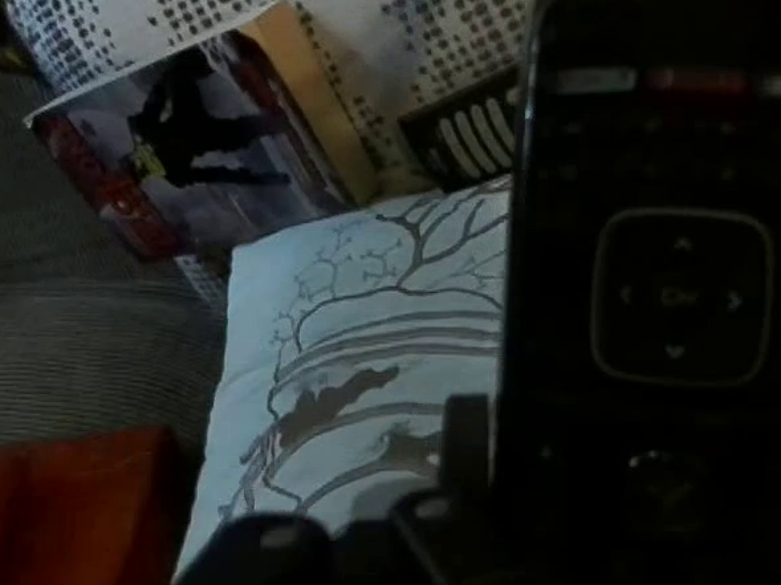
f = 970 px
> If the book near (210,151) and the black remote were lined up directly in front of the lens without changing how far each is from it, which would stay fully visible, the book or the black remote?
the black remote
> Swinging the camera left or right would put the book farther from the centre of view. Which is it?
right
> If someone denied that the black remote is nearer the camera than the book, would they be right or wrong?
wrong
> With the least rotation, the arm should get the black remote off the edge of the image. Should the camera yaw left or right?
left
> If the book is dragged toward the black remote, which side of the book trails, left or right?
left
